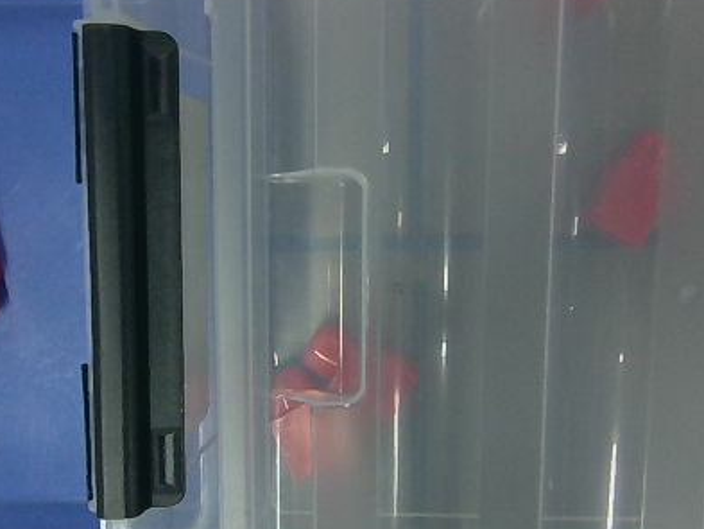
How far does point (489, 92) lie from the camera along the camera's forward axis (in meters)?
0.451

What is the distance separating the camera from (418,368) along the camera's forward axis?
46.3cm

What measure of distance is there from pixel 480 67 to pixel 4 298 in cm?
29.2

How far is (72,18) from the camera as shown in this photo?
45.1 centimetres

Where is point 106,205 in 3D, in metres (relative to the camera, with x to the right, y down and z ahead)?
(-0.086, -0.021, 0.291)

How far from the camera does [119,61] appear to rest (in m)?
0.290

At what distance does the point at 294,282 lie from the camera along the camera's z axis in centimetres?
46.0

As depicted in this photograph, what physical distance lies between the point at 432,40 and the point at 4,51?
23.0 centimetres

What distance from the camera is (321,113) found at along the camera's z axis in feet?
1.489

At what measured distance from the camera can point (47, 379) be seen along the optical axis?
46.8 cm

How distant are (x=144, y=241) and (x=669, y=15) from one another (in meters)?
0.306

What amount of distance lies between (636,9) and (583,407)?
214 mm

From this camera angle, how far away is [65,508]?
471mm

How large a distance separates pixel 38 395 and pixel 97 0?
26.0cm

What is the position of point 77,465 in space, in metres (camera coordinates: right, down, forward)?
(-0.158, 0.116, 0.471)

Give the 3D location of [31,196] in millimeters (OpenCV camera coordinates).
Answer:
(-178, -38, 461)

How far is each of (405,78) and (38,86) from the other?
199 millimetres

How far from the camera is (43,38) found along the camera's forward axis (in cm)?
45.3
